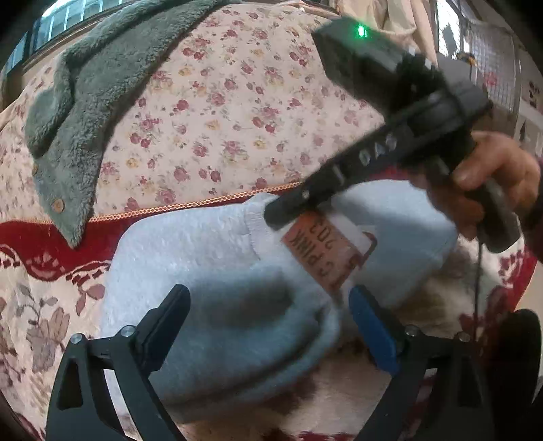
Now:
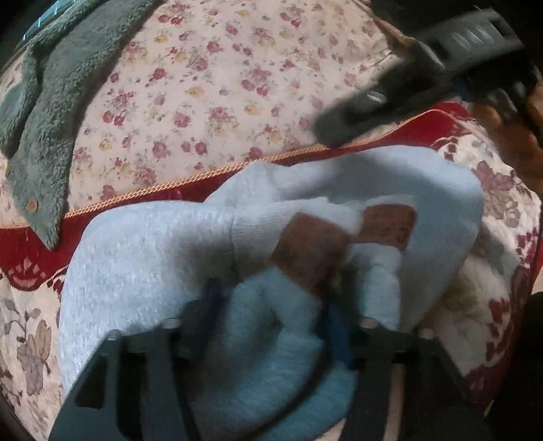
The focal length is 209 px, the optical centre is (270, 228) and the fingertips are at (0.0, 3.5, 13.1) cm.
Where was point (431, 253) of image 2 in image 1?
[397, 270]
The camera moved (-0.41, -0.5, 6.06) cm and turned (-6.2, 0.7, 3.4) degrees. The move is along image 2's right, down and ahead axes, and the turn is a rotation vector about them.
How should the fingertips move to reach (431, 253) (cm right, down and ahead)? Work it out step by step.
In image 1: (397, 270)
Lens distortion: too large to triangulate
Estimated depth ~ 14.9 cm
Right of the camera ~ 14.9 cm
Down from the camera ~ 2.4 cm
Offset = (right, down, depth) - fingertips = (14.9, 2.4, 14.9) - (0.0, 3.5, 13.1) = (14.9, -1.1, 1.8) cm
Between the fingers? no
